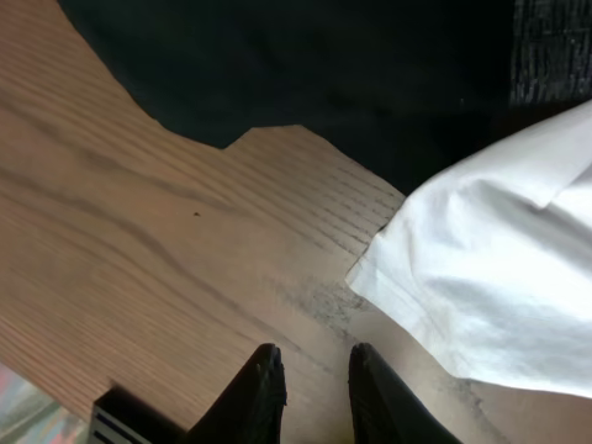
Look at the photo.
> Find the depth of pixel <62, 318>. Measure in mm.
363
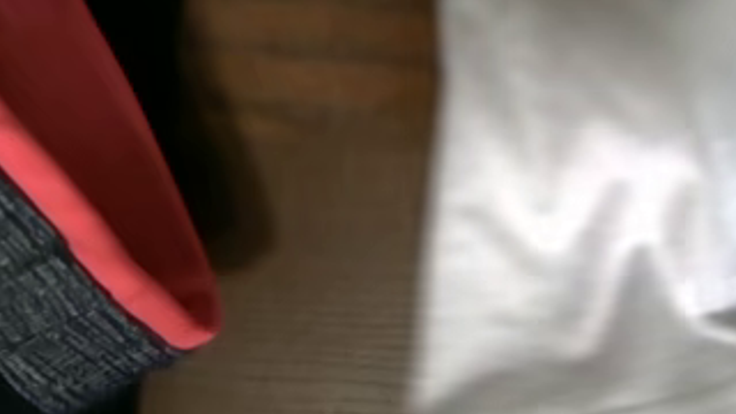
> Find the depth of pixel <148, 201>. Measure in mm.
189
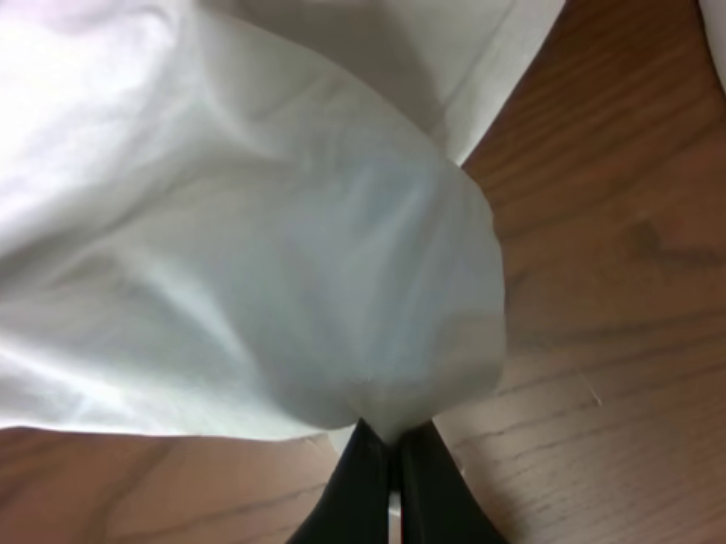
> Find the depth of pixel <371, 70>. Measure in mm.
189
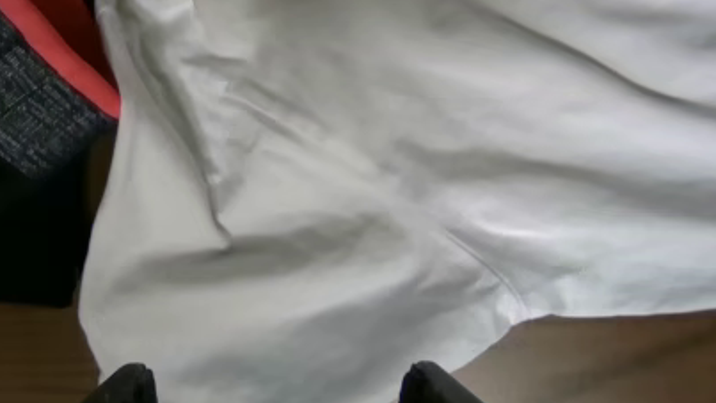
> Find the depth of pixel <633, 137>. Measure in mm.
242
